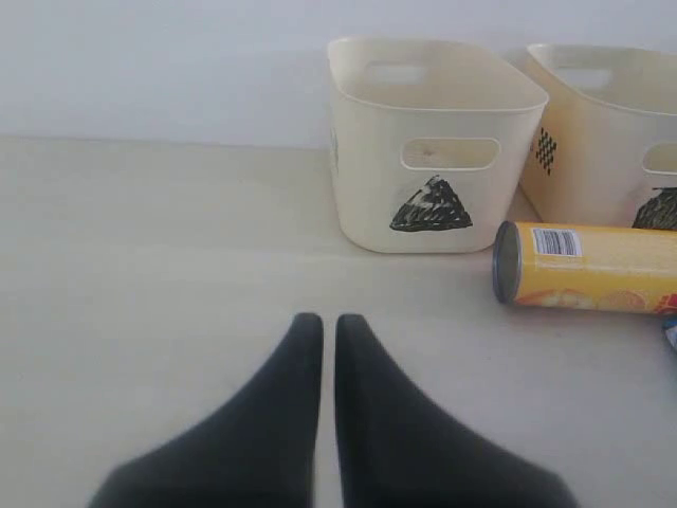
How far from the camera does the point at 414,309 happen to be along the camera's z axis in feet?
1.39

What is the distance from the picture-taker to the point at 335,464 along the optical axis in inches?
11.93

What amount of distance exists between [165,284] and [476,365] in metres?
0.26

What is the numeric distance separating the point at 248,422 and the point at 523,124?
404 mm

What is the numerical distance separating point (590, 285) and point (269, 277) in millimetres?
251

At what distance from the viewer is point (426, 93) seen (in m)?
0.65

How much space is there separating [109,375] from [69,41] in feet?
1.48

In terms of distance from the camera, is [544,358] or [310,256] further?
[310,256]

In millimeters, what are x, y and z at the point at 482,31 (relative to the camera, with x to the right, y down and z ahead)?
(175, -238, 627)

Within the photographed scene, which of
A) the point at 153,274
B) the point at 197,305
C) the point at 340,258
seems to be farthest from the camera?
the point at 340,258

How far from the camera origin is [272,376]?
3.36 inches

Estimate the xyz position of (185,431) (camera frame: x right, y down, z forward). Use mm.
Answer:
(-91, 121, 318)

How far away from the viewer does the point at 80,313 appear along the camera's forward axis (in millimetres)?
404

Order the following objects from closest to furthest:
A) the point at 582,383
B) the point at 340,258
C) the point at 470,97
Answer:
the point at 582,383, the point at 340,258, the point at 470,97

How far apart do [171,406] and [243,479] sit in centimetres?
30.8

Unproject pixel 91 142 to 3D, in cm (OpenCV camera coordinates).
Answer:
(-32.0, -11.5, 68.7)

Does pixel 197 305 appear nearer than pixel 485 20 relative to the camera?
Yes

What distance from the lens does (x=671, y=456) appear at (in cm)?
31.6

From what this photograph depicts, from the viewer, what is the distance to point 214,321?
1.315 ft

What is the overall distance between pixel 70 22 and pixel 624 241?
2.033ft

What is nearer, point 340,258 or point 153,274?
point 153,274

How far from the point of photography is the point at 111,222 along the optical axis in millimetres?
519

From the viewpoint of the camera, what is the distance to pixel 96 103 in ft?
2.19
